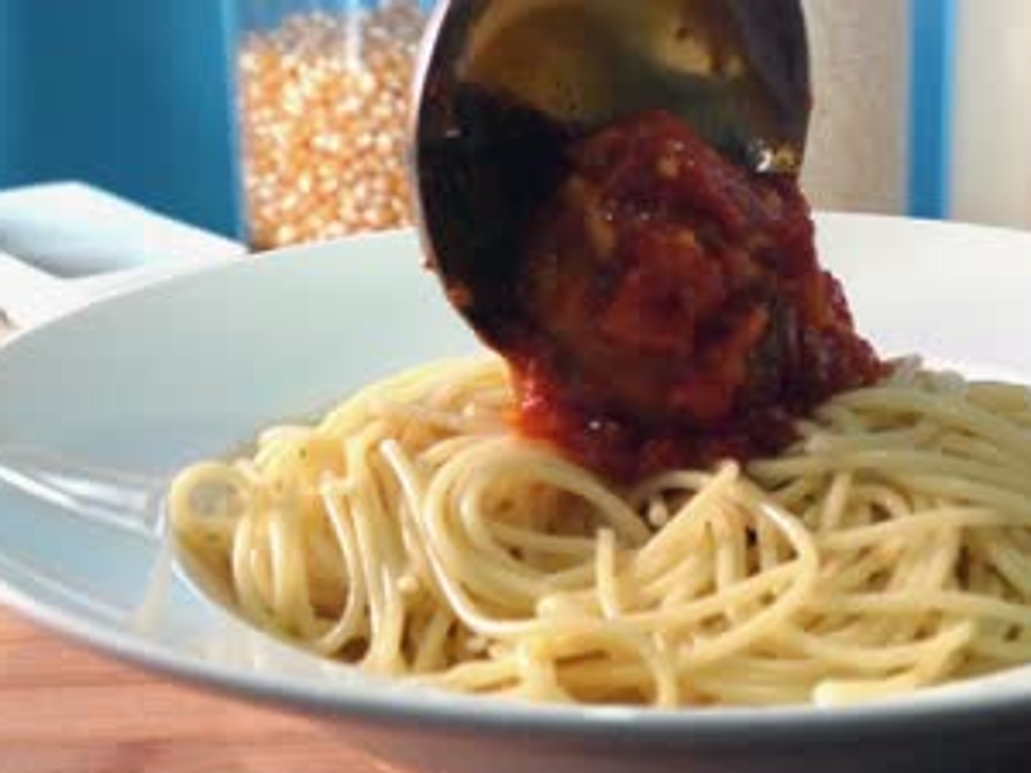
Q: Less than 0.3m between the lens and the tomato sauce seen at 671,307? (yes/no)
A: no
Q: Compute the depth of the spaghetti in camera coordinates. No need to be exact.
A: ~0.61m
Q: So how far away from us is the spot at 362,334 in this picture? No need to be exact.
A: ~0.71m
